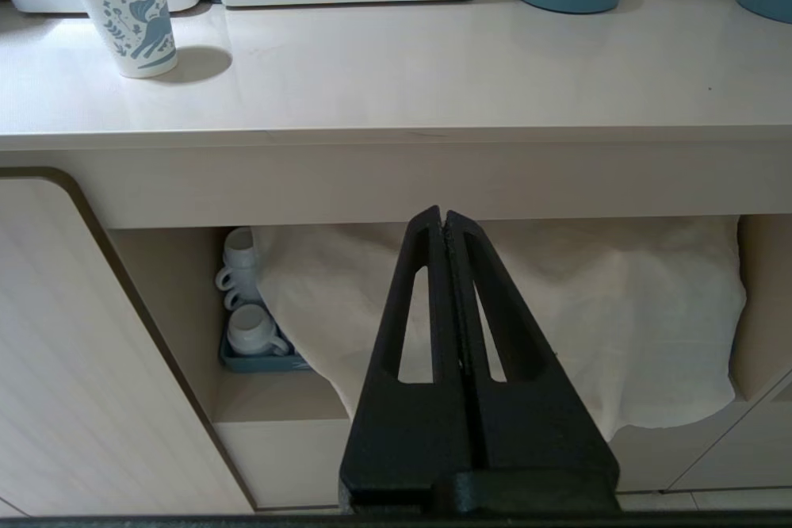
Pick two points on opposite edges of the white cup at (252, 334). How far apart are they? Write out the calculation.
Physical span ~ 8.1 cm
Edge pixels: (236, 310), (266, 355)
Apparent span = sqrt((266 - 236)**2 + (355 - 310)**2) = 54 px
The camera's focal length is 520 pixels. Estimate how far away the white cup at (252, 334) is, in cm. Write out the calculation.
Depth = focal length * physical span / apparent span = 520 * 8.1 / 54 = 78.0 cm
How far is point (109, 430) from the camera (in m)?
0.708
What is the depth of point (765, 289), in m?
0.729
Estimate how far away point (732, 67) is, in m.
0.479
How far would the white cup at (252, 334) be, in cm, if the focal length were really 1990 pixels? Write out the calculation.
Depth = focal length * physical span / apparent span = 1990 * 8.1 / 54 = 298.5 cm
